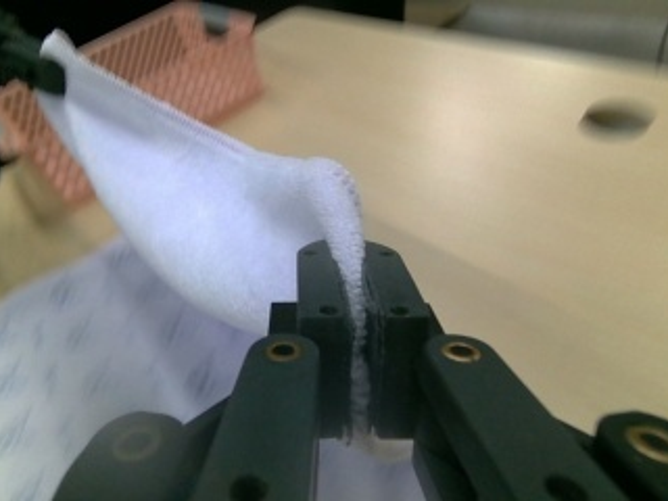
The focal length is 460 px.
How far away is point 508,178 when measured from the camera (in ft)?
1.206

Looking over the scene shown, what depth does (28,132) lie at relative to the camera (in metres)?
0.570

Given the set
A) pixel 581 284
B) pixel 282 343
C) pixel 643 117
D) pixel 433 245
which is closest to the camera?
pixel 282 343

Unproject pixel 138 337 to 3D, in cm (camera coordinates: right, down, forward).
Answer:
(-14.5, 6.4, 32.6)

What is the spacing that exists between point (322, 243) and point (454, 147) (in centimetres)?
32.6

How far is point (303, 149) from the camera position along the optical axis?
45.5 centimetres

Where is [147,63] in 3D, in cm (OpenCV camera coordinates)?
(-26.7, -26.8, 62.9)

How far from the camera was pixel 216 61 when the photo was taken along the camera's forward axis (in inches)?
19.43

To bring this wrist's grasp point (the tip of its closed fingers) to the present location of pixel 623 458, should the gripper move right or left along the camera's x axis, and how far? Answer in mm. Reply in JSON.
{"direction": "right", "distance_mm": 31}

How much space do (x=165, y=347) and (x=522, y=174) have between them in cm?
30.2

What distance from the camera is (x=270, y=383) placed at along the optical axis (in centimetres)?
6.2

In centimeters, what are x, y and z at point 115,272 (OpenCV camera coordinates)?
(-18.9, 1.9, 38.1)

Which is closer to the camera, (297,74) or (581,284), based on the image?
(581,284)

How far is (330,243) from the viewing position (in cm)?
11.0

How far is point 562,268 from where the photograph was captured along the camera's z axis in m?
0.300

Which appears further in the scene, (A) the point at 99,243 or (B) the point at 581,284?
(A) the point at 99,243

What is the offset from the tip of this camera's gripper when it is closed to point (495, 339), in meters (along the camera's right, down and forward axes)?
(0.094, 0.046, 0.161)

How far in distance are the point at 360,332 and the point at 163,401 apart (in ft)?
0.797

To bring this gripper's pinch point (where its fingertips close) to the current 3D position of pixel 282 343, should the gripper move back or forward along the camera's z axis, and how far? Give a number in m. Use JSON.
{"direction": "back", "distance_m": 0.042}

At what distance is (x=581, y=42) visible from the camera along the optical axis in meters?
1.682

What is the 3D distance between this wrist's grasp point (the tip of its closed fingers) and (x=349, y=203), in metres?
0.020

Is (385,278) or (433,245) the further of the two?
(433,245)

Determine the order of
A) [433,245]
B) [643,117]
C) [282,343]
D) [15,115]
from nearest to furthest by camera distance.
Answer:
1. [282,343]
2. [433,245]
3. [643,117]
4. [15,115]

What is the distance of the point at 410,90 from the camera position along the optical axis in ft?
1.611

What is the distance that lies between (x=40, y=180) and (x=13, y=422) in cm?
33.8

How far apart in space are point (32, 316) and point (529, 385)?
0.377 meters

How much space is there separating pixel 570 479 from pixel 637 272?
0.948 feet
